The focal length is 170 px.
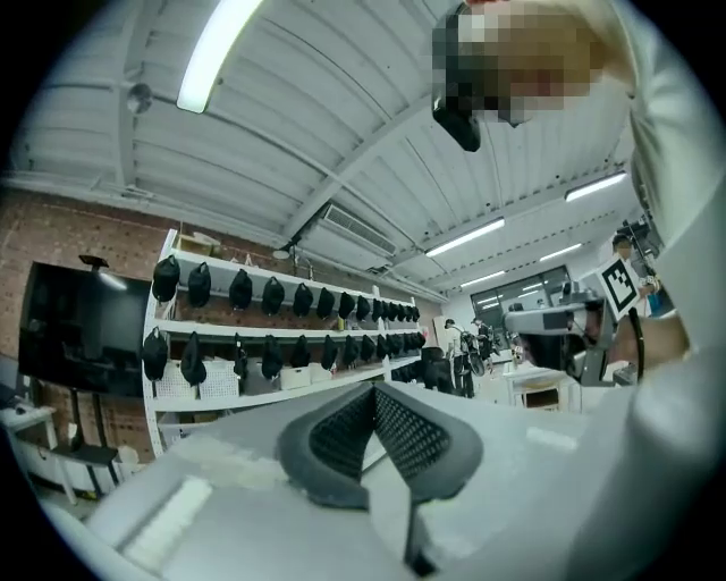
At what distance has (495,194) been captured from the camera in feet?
5.917

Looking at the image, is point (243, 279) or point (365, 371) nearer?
point (243, 279)

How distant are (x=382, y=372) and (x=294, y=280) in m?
1.286

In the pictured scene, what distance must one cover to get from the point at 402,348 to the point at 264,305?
5.709 ft

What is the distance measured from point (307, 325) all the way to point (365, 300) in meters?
0.761

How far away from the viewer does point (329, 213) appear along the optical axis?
166.8 cm

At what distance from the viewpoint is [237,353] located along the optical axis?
0.806 meters

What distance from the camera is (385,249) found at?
2.409m

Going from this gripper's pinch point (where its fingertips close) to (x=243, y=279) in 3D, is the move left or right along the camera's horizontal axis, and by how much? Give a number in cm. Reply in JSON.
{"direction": "left", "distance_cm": 77.3}

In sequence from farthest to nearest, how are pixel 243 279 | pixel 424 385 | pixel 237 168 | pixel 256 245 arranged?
pixel 424 385, pixel 256 245, pixel 237 168, pixel 243 279

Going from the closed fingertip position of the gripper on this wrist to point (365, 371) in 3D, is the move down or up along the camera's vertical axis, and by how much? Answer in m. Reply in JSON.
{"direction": "down", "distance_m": 0.716}

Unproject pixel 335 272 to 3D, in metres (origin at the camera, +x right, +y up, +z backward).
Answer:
(-0.489, 0.344, -2.558)

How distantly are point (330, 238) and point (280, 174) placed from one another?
88.6cm

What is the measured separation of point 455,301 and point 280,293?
5.385 m

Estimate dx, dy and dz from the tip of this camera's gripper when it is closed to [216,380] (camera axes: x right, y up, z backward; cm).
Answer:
(-85.1, -42.2, -60.3)

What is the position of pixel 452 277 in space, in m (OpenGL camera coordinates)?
(2.192, 0.472, -4.176)

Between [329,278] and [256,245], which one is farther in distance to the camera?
[329,278]

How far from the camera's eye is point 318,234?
6.111 ft

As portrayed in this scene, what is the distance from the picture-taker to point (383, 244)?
2.358 meters

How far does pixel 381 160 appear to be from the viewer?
138.8 cm

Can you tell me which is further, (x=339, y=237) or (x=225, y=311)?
(x=339, y=237)

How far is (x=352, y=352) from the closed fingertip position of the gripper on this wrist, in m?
1.409

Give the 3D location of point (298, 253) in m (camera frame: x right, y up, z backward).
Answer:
(-0.863, 0.529, -2.043)

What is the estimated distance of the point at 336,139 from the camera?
1136 millimetres

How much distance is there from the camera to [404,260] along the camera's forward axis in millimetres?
3038

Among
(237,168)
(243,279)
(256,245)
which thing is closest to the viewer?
(243,279)

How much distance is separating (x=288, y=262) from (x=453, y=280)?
3922 millimetres
